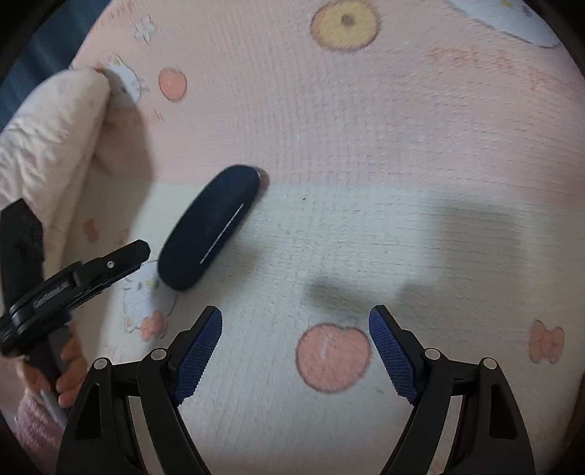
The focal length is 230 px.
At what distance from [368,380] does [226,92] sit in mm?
271

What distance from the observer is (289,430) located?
12.2 cm

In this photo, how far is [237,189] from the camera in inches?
8.80

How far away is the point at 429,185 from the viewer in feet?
0.563

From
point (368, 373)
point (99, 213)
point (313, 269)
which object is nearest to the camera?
point (368, 373)

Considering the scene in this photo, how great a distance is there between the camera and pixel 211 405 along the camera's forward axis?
0.148 metres

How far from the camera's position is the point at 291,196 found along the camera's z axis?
0.727 ft

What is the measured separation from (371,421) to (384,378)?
0.033 metres

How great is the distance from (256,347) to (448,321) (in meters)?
0.145

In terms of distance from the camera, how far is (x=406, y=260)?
6.04 inches

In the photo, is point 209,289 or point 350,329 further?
point 209,289

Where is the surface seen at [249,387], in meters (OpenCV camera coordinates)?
(-0.034, 0.112, 0.148)

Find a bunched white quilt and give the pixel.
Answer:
(48, 132)

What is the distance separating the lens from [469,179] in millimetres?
157

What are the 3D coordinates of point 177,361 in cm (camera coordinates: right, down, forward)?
(-4.4, 4.4, 6.9)

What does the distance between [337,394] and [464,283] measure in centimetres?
12.0

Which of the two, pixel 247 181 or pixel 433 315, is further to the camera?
pixel 247 181

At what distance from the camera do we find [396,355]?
0.080 m
